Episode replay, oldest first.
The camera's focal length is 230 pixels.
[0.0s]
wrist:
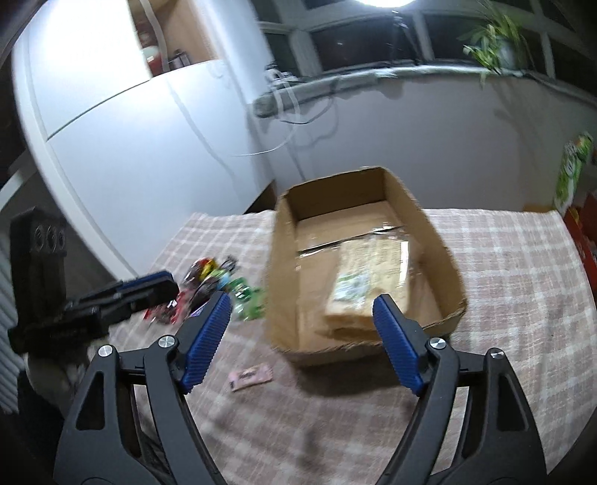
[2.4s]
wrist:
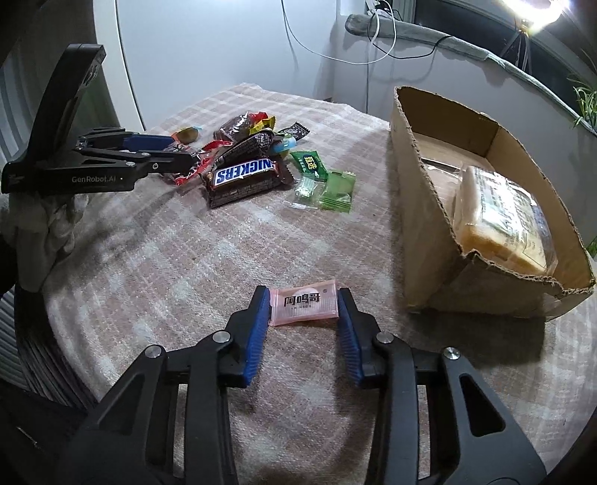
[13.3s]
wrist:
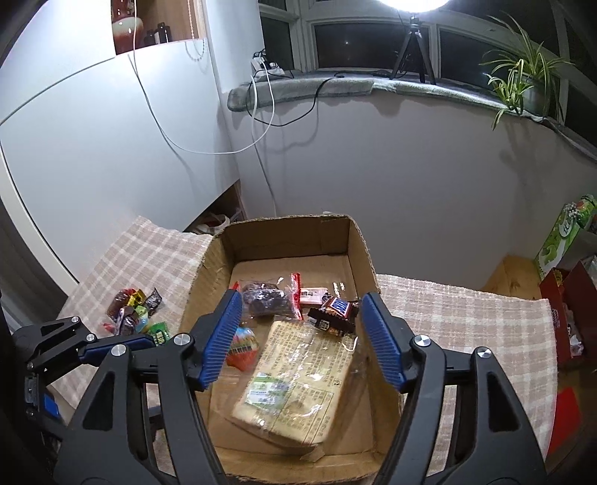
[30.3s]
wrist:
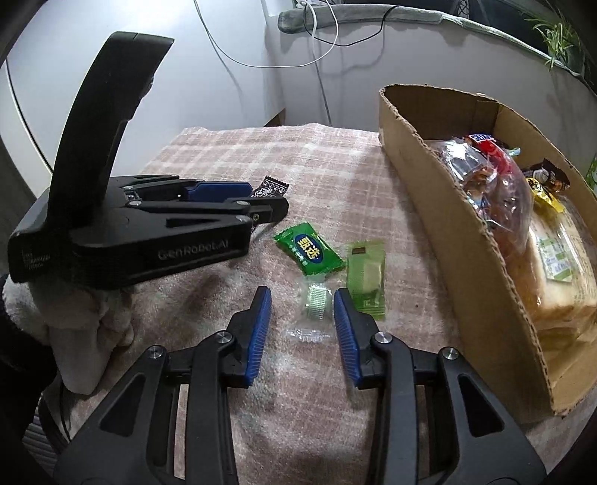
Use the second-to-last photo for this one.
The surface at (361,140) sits 535 millimetres from the camera.
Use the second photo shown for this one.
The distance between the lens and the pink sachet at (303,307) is 118 millimetres.
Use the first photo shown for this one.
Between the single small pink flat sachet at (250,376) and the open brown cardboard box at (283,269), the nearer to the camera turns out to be the single small pink flat sachet.
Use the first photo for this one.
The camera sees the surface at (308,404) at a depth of 171 millimetres.
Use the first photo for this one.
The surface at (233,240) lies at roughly 412 millimetres from the camera.
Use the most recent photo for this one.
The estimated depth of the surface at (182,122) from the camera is 344 millimetres.
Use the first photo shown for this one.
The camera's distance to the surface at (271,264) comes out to 241 millimetres.
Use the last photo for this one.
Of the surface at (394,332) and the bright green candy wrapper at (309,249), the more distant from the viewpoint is the bright green candy wrapper at (309,249).
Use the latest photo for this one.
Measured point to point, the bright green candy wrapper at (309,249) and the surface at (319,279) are 21 millimetres apart.
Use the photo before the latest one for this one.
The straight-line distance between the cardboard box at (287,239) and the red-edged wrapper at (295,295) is 78 millimetres.
